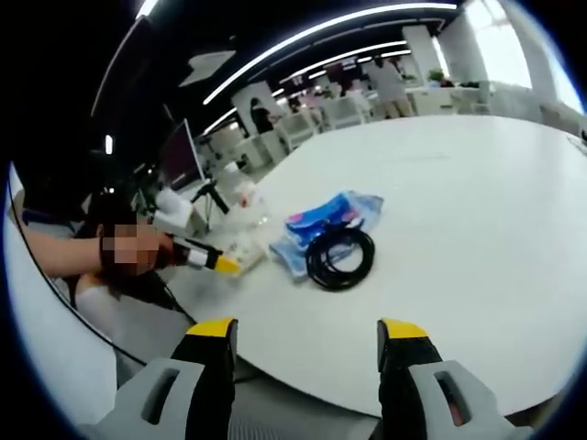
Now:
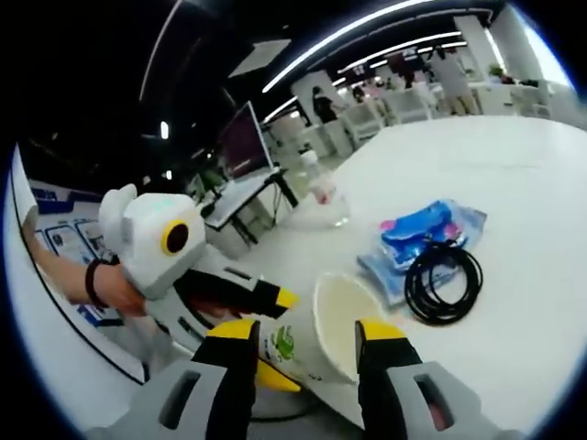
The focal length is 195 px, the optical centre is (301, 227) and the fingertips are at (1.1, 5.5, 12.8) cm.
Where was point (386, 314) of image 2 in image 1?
[294, 288]
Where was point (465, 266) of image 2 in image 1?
[361, 243]
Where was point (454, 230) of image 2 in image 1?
[349, 214]
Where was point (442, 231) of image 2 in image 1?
[340, 216]
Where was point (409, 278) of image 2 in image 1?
[310, 256]
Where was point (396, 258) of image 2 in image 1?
[300, 243]
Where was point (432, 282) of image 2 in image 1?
[329, 258]
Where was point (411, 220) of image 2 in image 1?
[316, 211]
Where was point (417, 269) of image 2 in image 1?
[316, 249]
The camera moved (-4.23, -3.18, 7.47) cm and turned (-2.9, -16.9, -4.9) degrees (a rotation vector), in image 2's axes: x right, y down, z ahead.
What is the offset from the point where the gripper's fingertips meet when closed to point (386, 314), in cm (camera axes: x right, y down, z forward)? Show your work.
Same point in image 1: (294, 288)
Lens distortion: too large to triangulate
Estimated depth ≈ 22.2 cm
Right of the camera ≈ 11.3 cm
Down from the camera ≈ 11.6 cm
From the fingertips = (right, down, depth) − fingertips = (11.3, 11.6, 22.2) − (1.1, 5.5, 12.8) = (10.2, 6.1, 9.4) cm
Between the fingers? no
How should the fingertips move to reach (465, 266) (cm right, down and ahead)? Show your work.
Same point in image 1: (361, 243)
Lens distortion: too large to triangulate
Estimated depth ≈ 18.7 cm
Right of the camera ≈ 21.8 cm
Down from the camera ≈ 5.2 cm
From the fingertips = (right, down, depth) − fingertips = (21.8, 5.2, 18.7) − (1.1, 5.5, 12.8) = (20.7, -0.3, 5.9) cm
Between the fingers? no
